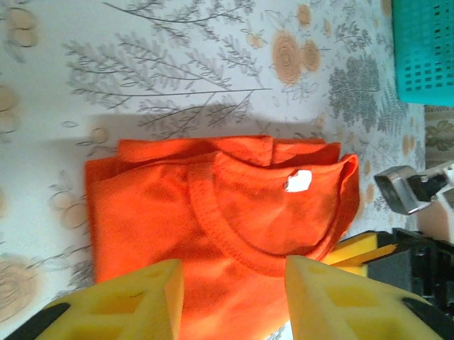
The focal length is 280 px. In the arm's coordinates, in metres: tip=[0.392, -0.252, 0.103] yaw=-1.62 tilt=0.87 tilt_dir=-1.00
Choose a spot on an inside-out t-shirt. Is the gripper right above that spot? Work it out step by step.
Inside-out t-shirt: pixel (213, 212)
Going straight down, the gripper lands at: (145, 239)
Offset right in the picture ≈ 0.036 m
Offset up in the picture ≈ 0.011 m
Picture right, in the arm's axes = (cos(yaw), sin(yaw)) = (cos(-1.62), sin(-1.62)) = (-0.049, -0.999)
Picture up, in the arm's axes = (-sin(yaw), cos(yaw)) = (0.999, -0.049)
Move = offset right × picture right + offset up × picture up = 0.036 × (-0.049, -0.999) + 0.011 × (0.999, -0.049) = (0.009, -0.037) m
New position = tip + move = (0.392, -0.252) + (0.009, -0.037) = (0.401, -0.289) m
Length of the move = √(0.009² + (-0.037)²) = 0.038 m
Lined up (within 0.02 m)? 0.038 ≥ 0.02, so no
